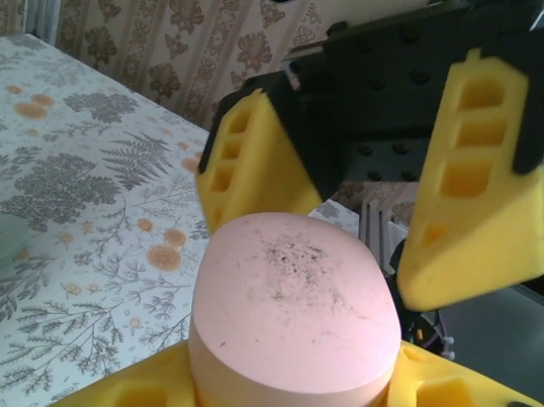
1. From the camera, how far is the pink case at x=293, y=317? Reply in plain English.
6.5 cm or so.
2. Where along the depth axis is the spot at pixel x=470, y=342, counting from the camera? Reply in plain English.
The spot at pixel x=470, y=342 sits about 60.5 cm away.
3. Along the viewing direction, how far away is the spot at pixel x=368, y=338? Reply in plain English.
Approximately 6.4 cm.
